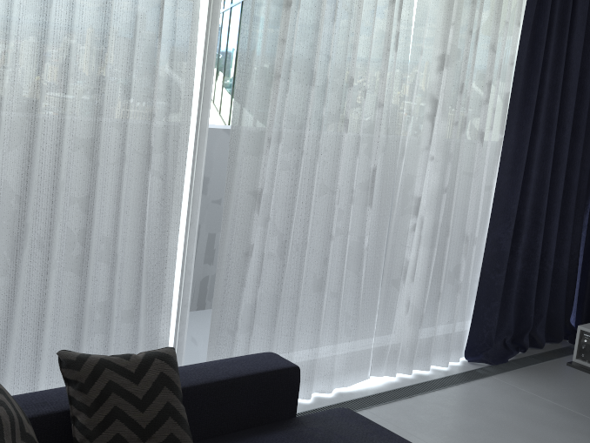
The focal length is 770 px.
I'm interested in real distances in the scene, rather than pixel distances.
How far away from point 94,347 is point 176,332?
17.6 inches

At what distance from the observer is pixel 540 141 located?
16.1 ft

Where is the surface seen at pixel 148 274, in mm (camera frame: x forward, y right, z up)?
(3248, -621, -224)

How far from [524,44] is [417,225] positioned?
1.30 metres

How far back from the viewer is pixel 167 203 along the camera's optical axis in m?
3.20

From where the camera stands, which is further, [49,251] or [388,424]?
[388,424]

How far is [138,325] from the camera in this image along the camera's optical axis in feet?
10.5

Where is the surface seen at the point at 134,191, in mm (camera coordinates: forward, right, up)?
(3092, -653, 120)

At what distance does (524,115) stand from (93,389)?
3.32 m

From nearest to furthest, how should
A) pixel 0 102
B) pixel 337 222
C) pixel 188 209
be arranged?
pixel 0 102 < pixel 188 209 < pixel 337 222

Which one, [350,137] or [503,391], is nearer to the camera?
[350,137]

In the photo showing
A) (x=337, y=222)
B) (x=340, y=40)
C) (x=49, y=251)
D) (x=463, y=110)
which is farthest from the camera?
(x=463, y=110)

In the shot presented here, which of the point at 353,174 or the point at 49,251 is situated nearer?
the point at 49,251

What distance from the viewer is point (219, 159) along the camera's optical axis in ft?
11.7

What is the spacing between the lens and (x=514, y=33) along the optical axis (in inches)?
177

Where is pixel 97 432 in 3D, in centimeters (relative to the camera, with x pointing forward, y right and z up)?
(227, -58, -62)

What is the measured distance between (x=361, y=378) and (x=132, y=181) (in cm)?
181

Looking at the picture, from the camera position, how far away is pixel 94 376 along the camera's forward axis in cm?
234

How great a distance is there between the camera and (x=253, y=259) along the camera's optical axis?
3553 mm

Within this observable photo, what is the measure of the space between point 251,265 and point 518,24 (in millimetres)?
2214

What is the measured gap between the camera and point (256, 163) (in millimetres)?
3394

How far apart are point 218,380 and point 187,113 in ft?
3.65

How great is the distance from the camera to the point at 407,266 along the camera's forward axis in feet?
13.9
